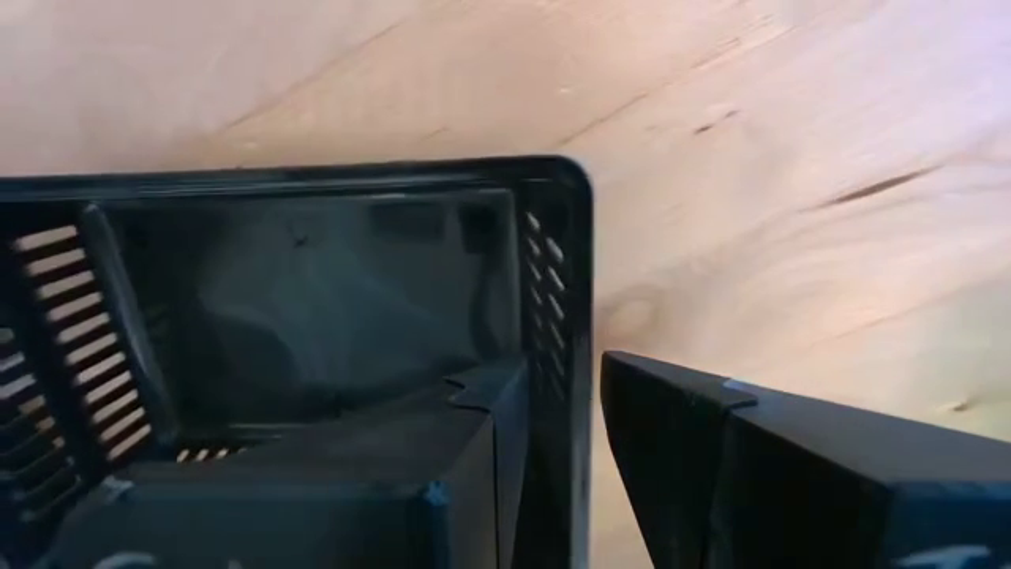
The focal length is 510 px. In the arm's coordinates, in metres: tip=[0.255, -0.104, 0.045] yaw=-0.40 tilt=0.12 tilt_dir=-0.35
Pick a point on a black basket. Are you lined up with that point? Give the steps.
Black basket: pixel (462, 236)
Spot straight below the gripper: (521, 289)
Offset right in the picture ≈ -0.018 m
Offset up in the picture ≈ 0.016 m
Picture right, in the arm's axes = (cos(yaw), sin(yaw)) = (cos(-0.40), sin(-0.40)) = (0.921, -0.389)
Picture up, in the arm's axes = (-sin(yaw), cos(yaw)) = (0.389, 0.921)
Move = offset right × picture right + offset up × picture up = -0.018 × (0.921, -0.389) + 0.016 × (0.389, 0.921) = (-0.010, 0.022) m
Target = tip + move = (0.255, -0.104) + (-0.010, 0.022) = (0.245, -0.082) m
Distance to move = √((-0.010)² + 0.022²) = 0.024 m
Lined up (within 0.02 m)? 0.024 ≥ 0.02, so no
